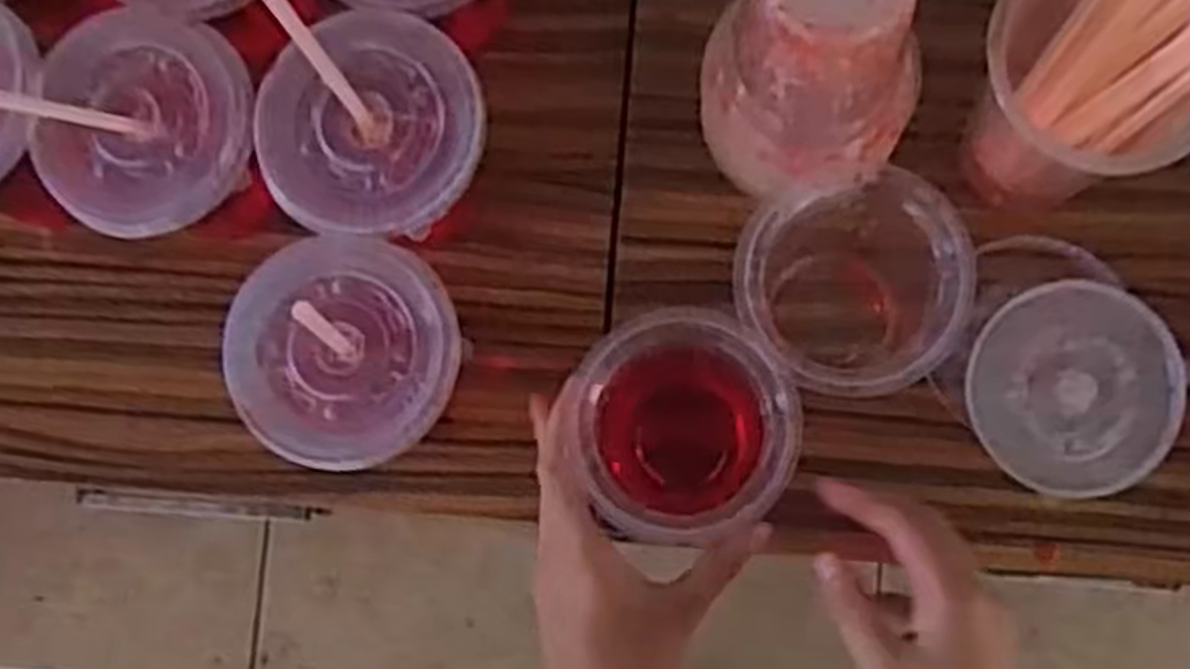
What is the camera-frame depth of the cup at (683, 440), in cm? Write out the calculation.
Edge pixels: (562, 425), (803, 425)
Physical span parallel to the image plane ≈ 9.9 cm
Span in the image = 803 - 562 = 241 px
Focal length ≈ 1170 px
Distance = focal length × physical span / span in the image = 1170 × 9.9 / 241 = 48.1 cm
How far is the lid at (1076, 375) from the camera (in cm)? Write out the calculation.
Edge pixels: (963, 387), (1188, 387)
Physical span parallel to the image plane ≈ 9.9 cm
Span in the image = 1188 - 963 = 225 px
Distance = focal length × physical span / span in the image = 1170 × 9.9 / 225 = 51.5 cm
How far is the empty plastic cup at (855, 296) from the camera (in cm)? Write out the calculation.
Edge pixels: (732, 280), (976, 280)
Physical span parallel to the image plane ≈ 10.3 cm
Span in the image = 976 - 732 = 244 px
Distance = focal length × physical span / span in the image = 1170 × 10.3 / 244 = 49.4 cm
